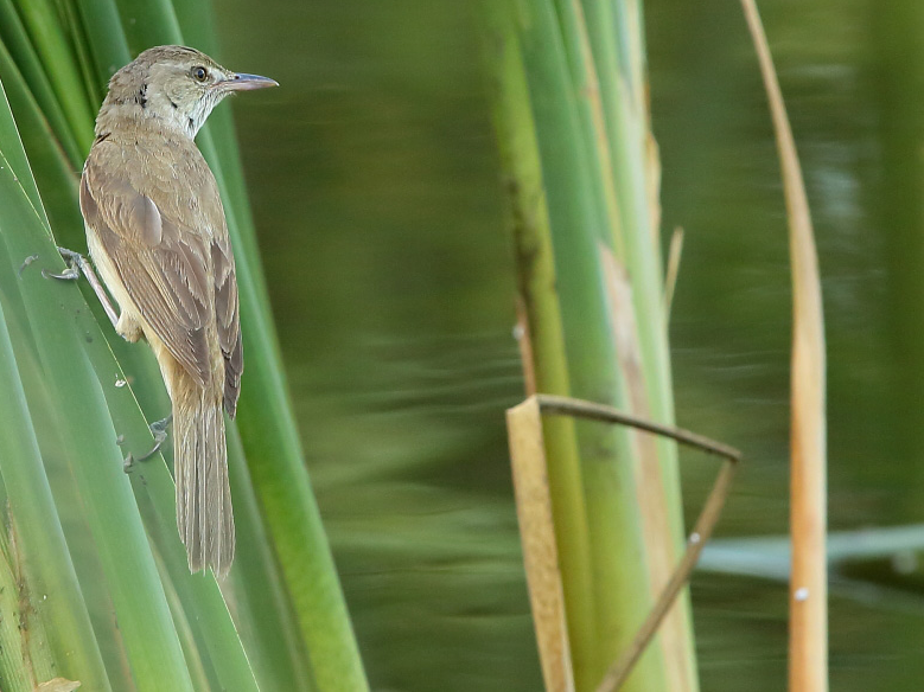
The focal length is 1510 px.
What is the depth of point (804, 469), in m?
0.407
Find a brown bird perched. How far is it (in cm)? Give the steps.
Position in the image: (170, 268)
Edge pixels: (148, 49), (217, 574)
Size in the image = √((217 − 148)² + (574 − 49)²) = 530 px
Physical size ≈ 16.5 cm
Distance = focal length × physical size / size in the image = 1510 × 16.5 / 530 = 47.0 cm
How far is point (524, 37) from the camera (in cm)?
40.9
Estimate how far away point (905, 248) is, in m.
0.700
